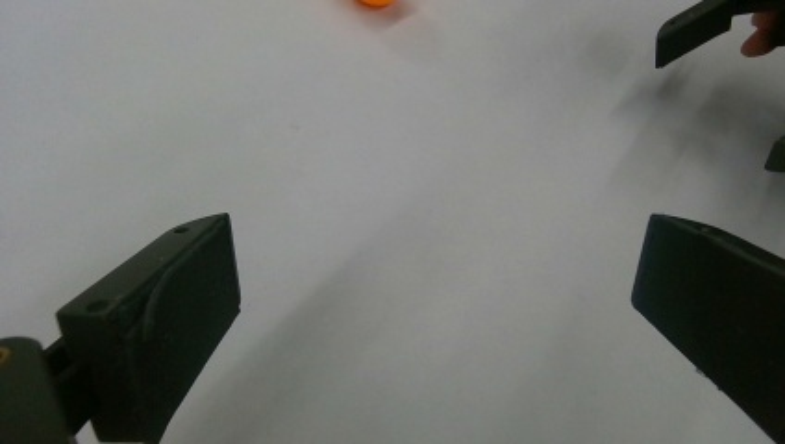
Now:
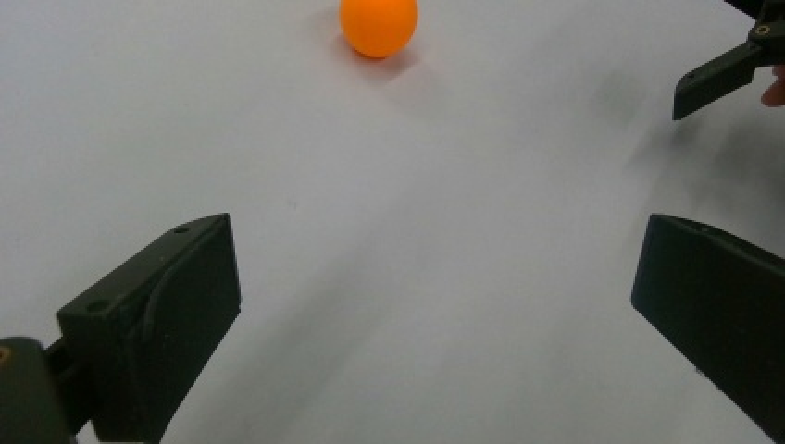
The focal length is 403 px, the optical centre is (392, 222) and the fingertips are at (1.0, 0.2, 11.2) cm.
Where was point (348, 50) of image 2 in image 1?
[351, 1]
